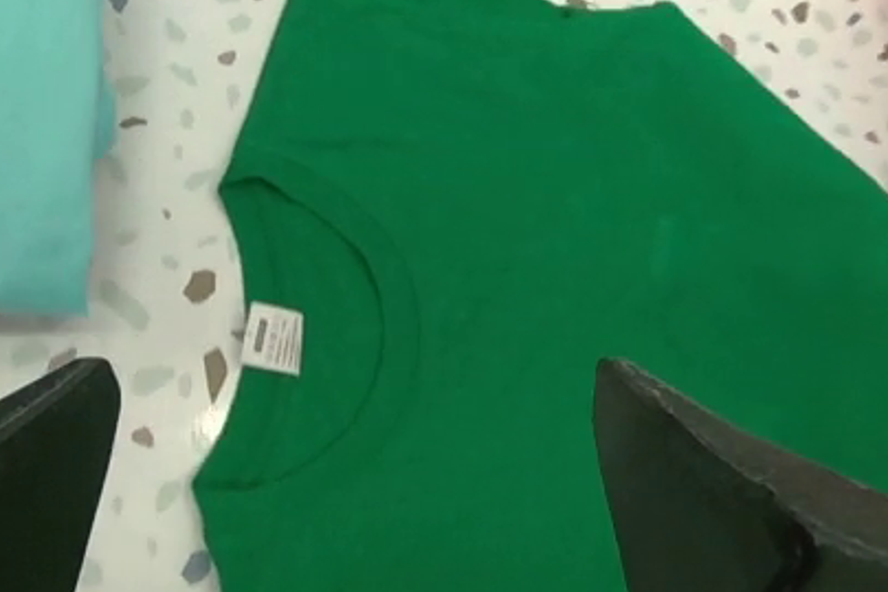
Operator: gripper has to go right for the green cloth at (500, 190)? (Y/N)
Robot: Y.
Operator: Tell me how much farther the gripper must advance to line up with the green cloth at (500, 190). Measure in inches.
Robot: Looks like 10.6 in.
